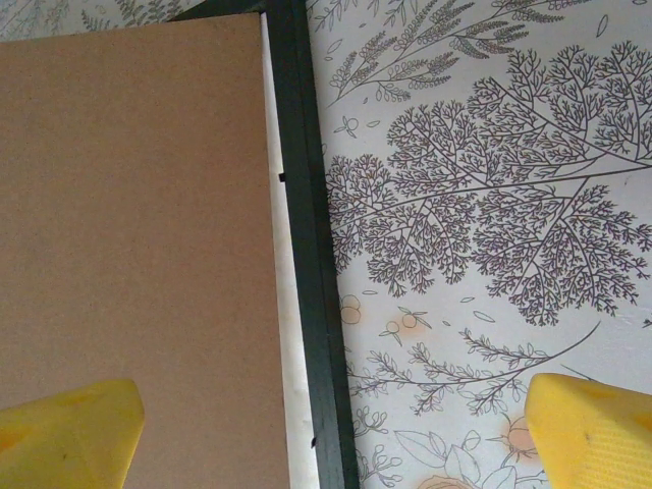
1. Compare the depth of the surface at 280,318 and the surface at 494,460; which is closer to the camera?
surface at 494,460
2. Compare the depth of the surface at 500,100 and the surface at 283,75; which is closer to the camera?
surface at 500,100
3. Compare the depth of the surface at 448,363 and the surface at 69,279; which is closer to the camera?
surface at 448,363
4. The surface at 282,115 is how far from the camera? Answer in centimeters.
20.0
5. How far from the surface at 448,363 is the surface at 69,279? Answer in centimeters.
20.3
